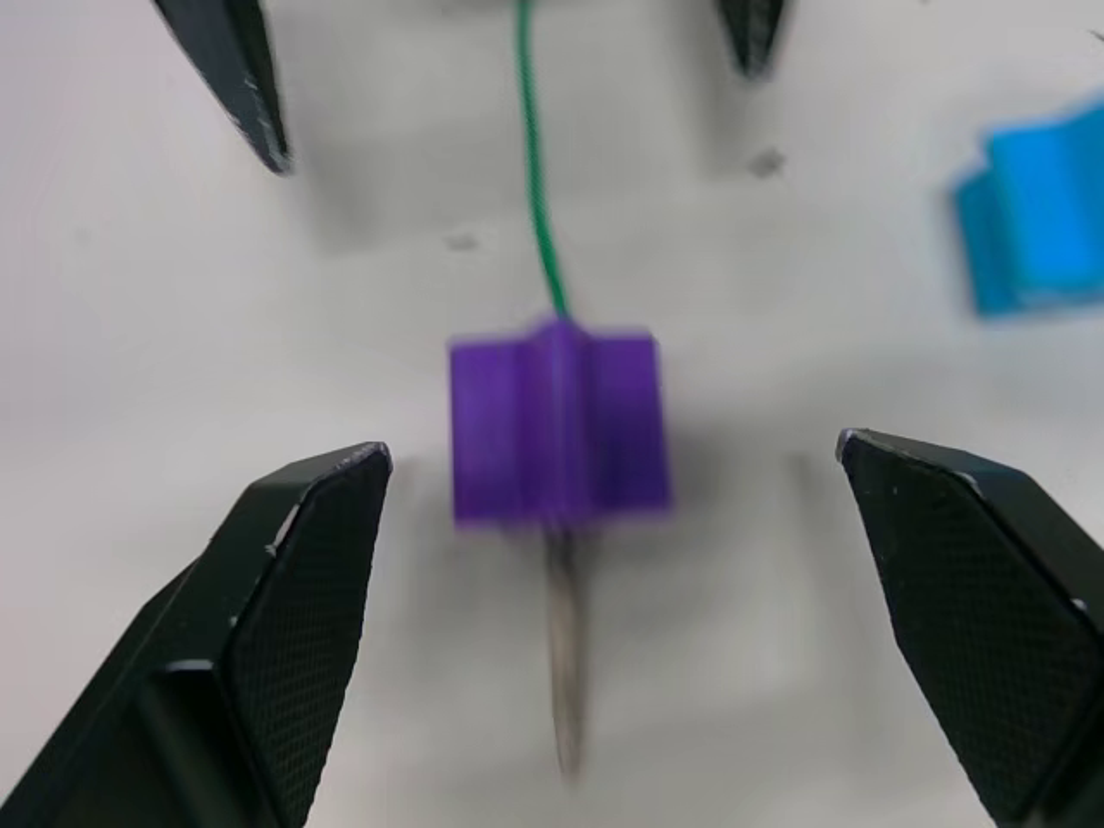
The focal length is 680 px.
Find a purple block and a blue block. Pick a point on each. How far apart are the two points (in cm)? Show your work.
Purple block: at (558, 413), depth ≈ 9.3 cm
Blue block: at (1028, 211), depth ≈ 10.5 cm
Gap in the image plane ≈ 8.1 cm
Depth gap = 10.5 - 9.3 = 1.2 cm
Straight-line distance = sqrt(gap in the image plane^2 + depth gap^2) = sqrt(8.1^2 + 1.2^2) = 8.2 cm
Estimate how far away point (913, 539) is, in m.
0.081
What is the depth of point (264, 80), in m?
0.098
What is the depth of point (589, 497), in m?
0.092
